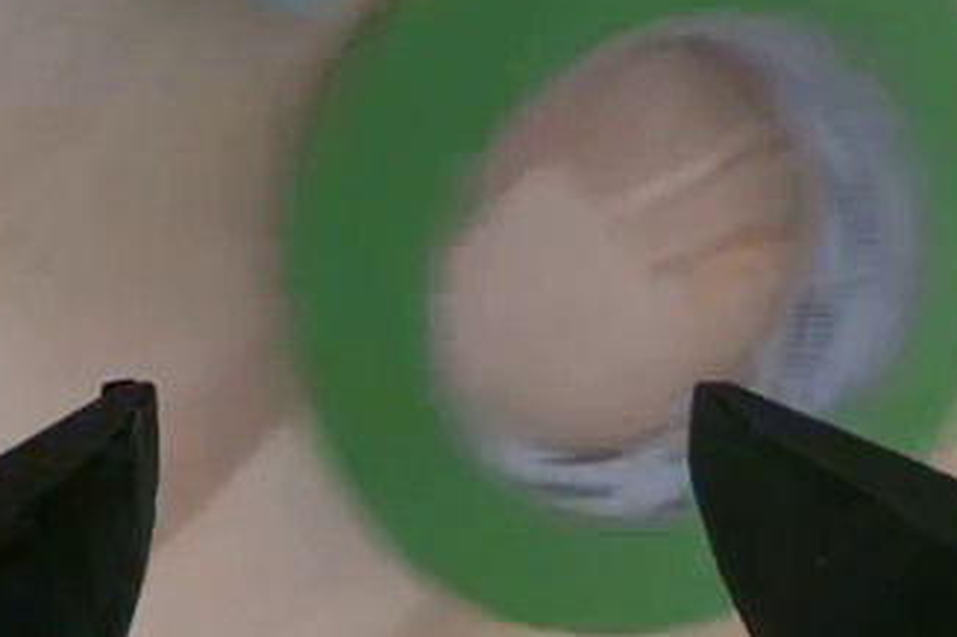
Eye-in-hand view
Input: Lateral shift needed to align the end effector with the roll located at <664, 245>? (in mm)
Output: right by 46 millimeters
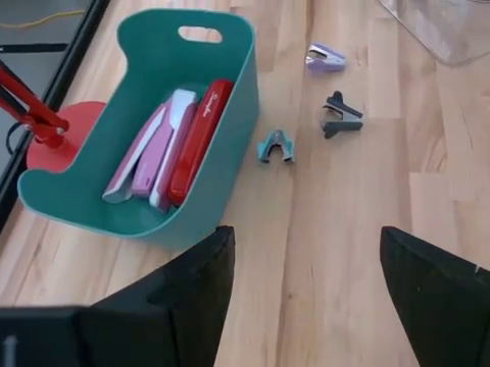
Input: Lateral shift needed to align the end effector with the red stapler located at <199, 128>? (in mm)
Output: left by 107 millimeters
